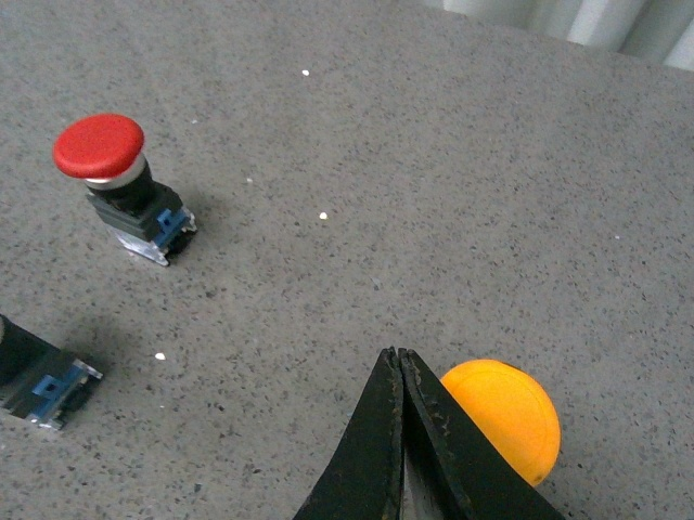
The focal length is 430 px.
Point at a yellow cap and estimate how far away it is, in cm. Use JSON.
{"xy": [506, 403], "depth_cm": 12.8}
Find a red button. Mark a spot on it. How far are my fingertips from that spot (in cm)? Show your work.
Where the fingertips would meet: pixel (381, 361), depth ≈ 10.0 cm
Red button: pixel (100, 145), depth ≈ 18.8 cm
Ahead = object depth - fingertip depth = 18.8 - 10.0 = 8.8 cm
Right of the fingertips ≈ -11.6 cm
Down from the fingertips ≈ -7.5 cm
Distance = √(ahead² + right² + down²) = √(8.8² + (-11.6)² + (-7.5)²) = 16.4 cm
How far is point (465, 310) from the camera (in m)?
0.228
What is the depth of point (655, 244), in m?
0.252
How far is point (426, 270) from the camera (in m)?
0.241
